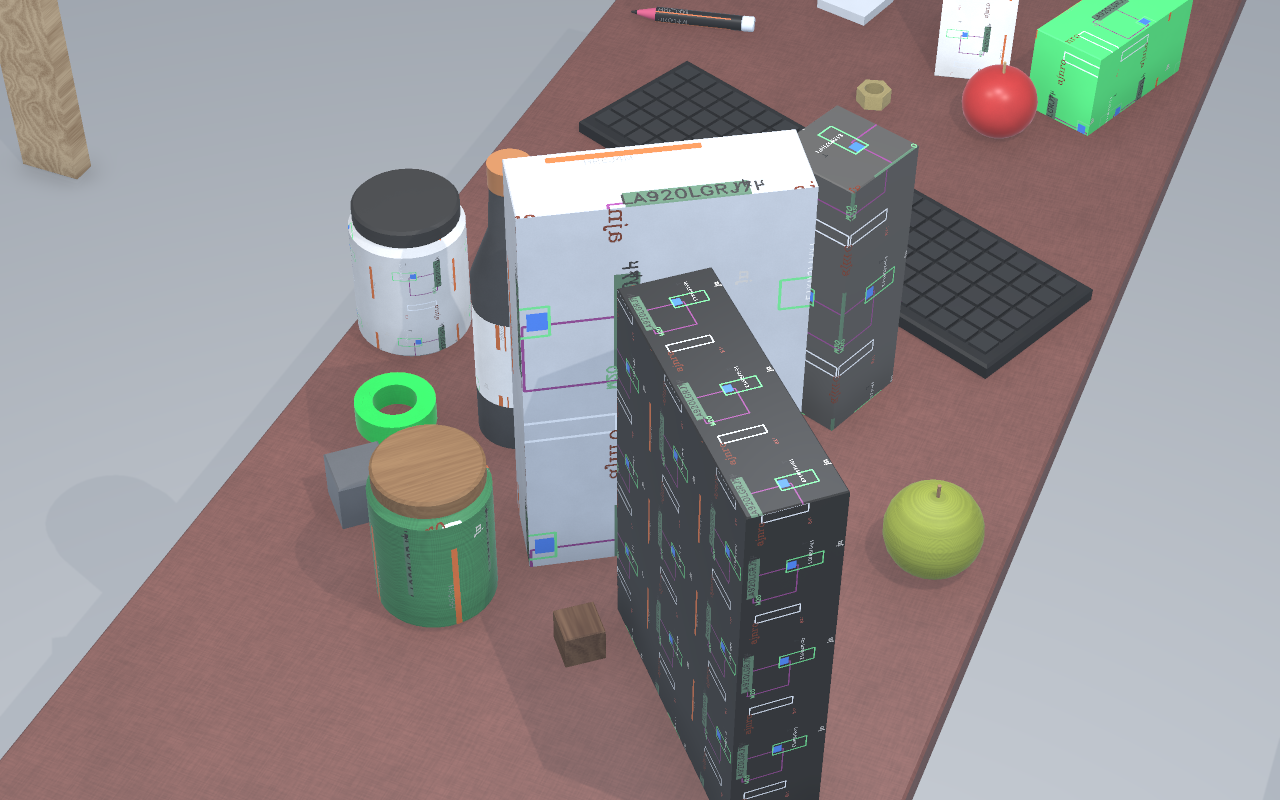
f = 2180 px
- From where this photo was taken, how far away is the nut located at x=873, y=95, in metres? Tell me briefly.
- The camera is separated from the nut located at x=873, y=95 by 1.86 m.
- From where this photo was taken, how far away is the jar located at x=410, y=262, in metres? Tell me briefly.
- The camera is separated from the jar located at x=410, y=262 by 1.56 m.
- From where this photo was taken, how far away is the spot at pixel x=7, y=547, in metres? Tell me briefly.
- The camera is separated from the spot at pixel x=7, y=547 by 2.39 m.
- From where this photo was taken, how far away is the box located at x=725, y=540, in metres? Tell me briefly.
- The camera is separated from the box located at x=725, y=540 by 1.17 m.
- From where this photo was taken, how far away is the spot at pixel x=1172, y=631, in metres? Tell me briefly.
- The camera is separated from the spot at pixel x=1172, y=631 by 2.31 m.
